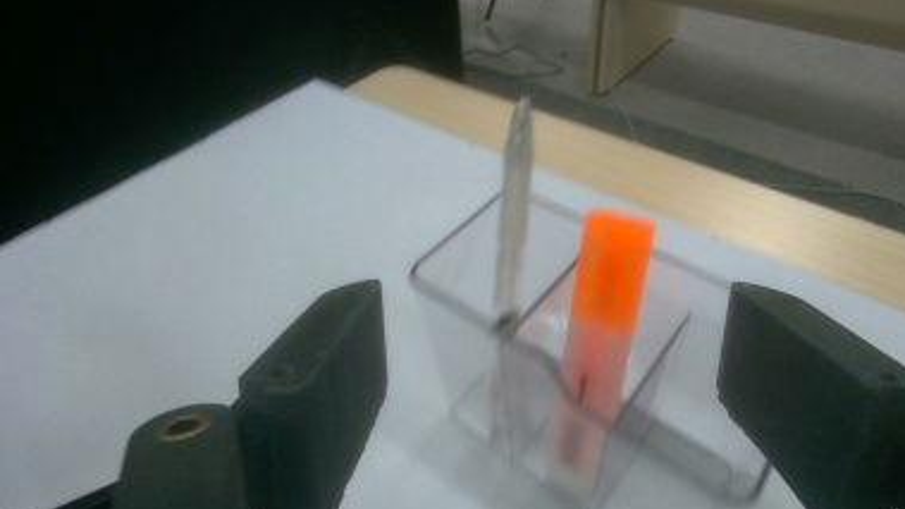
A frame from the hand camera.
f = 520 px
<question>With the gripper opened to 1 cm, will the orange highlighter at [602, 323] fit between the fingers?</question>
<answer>no</answer>
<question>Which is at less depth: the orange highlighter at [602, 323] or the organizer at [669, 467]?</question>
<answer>the organizer</answer>
